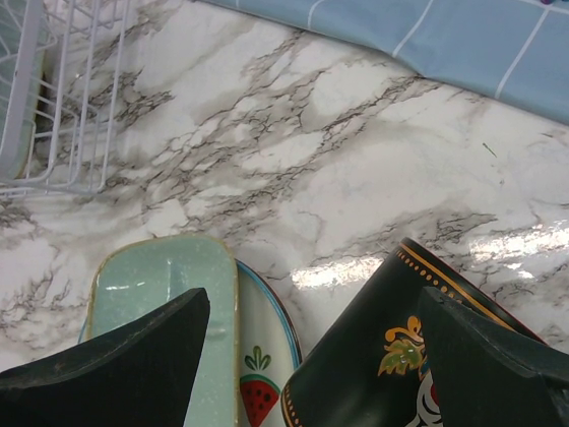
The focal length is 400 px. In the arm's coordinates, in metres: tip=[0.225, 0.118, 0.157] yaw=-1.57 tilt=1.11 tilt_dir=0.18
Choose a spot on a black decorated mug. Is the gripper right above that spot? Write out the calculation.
Black decorated mug: at (360, 402)
Going straight down, the gripper lands at: (355, 306)
Error right in the image: about 0.005 m
Error up in the image: about -0.044 m
Image right, in the arm's axes = (cos(yaw), sin(yaw)) = (cos(-1.57), sin(-1.57)) = (0.001, -1.000)
Image up, in the arm's axes = (-sin(yaw), cos(yaw)) = (1.000, 0.001)
Move = error right * image right + error up * image up = 0.005 * (0.001, -1.000) + (-0.044) * (1.000, 0.001) = (-0.044, -0.005) m
New position = tip + move = (0.225, 0.118) + (-0.044, -0.005) = (0.181, 0.113) m
Length of the move = sqrt((-0.044)^2 + (-0.005)^2) = 0.044 m
Lined up (within 0.02 m)? 0.044 >= 0.02, so no
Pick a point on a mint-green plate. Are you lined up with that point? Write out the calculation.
Mint-green plate: at (140, 277)
Going straight down, the gripper lands at: (355, 306)
Error right in the image: about -0.187 m
Error up in the image: about 0.030 m
Image right, in the arm's axes = (cos(yaw), sin(yaw)) = (cos(-1.57), sin(-1.57)) = (0.001, -1.000)
Image up, in the arm's axes = (-sin(yaw), cos(yaw)) = (1.000, 0.001)
Move = error right * image right + error up * image up = -0.187 * (0.001, -1.000) + 0.030 * (1.000, 0.001) = (0.030, 0.187) m
New position = tip + move = (0.225, 0.118) + (0.030, 0.187) = (0.255, 0.305) m
Length of the move = sqrt(0.030^2 + 0.187^2) = 0.189 m
Lined up (within 0.02 m)? 0.189 >= 0.02, so no
